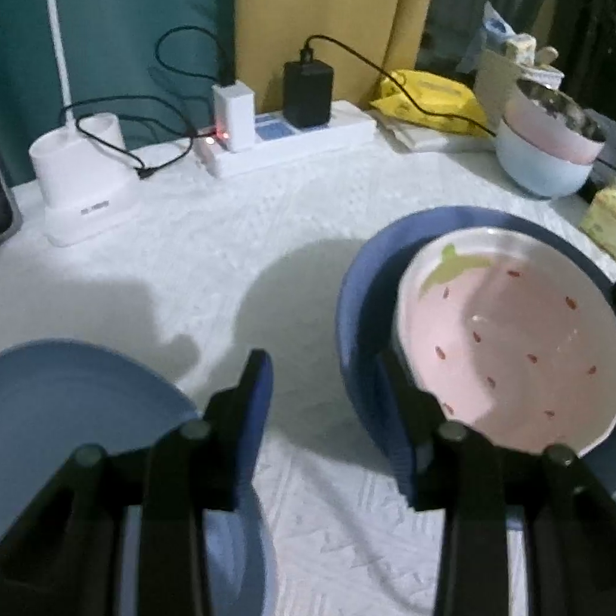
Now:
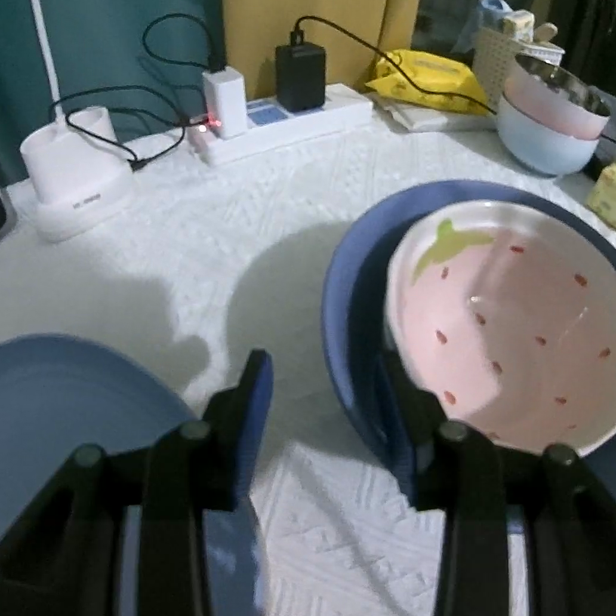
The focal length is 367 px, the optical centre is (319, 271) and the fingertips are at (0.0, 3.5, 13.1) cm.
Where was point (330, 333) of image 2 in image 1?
[345, 347]
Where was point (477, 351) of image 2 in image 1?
[473, 367]
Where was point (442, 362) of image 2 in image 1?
[441, 376]
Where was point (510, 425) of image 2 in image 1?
[502, 436]
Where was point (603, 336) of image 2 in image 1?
[591, 356]
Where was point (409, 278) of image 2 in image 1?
[415, 297]
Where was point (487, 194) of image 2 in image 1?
[487, 220]
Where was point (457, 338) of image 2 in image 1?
[454, 355]
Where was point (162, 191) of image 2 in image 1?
[170, 201]
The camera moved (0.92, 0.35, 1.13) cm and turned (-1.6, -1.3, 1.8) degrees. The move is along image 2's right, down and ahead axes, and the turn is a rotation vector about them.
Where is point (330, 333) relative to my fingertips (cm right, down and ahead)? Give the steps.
In image 1: (345, 347)
Lens distortion: small
Without the rotation = (345, 347) rotated by (1.6, 1.3, -1.8) degrees = (355, 336)
Shift in x = 355 - 330 = 25 px
Pixels from centre = 355 - 319 = 36 px
Depth = (focal length * move right - pixels from centre * move ahead) / shift = (367 * 0.92 - 36 * 1.13) / 25 = (337.64 - 40.68) / 25 = 296.96 / 25 = 11.9 cm
Right of the camera = (x - centre x) * depth / focal length = (330 - 319) * 11.9 / 367 = 0.4 cm
Down from the camera = (y - centre y) * depth / focal length = (333 - 271) * 11.9 / 367 = 2.0 cm
From the fingertips = (right, down, depth) - fingertips = (0.4, 2.0, 11.9) - (0.0, 3.5, 13.1) = (0.4, -1.5, -1.2) cm
Between the fingers? maybe
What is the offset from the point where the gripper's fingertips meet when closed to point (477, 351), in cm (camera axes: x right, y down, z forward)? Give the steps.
In image 1: (473, 367)
Lens distortion: too large to triangulate
Depth: about 16.8 cm
Right of the camera: about 7.9 cm
Down from the camera: about 4.0 cm
From the fingertips = (right, down, depth) - fingertips = (7.9, 4.0, 16.8) - (0.0, 3.5, 13.1) = (7.9, 0.5, 3.7) cm
Between the fingers? no
